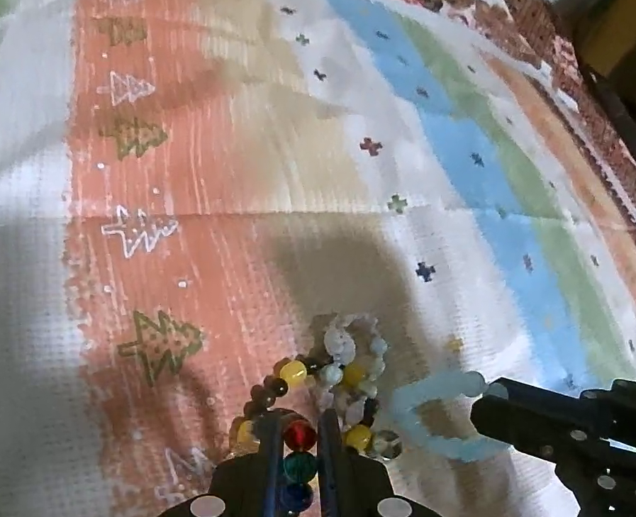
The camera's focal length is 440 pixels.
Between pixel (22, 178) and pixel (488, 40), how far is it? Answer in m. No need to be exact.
0.89 metres
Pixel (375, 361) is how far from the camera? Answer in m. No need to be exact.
0.25 metres
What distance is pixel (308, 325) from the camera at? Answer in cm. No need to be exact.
24 centimetres
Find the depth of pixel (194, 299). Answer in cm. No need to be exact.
22 centimetres
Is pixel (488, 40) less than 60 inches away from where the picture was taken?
Yes
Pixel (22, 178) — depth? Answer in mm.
196 millimetres
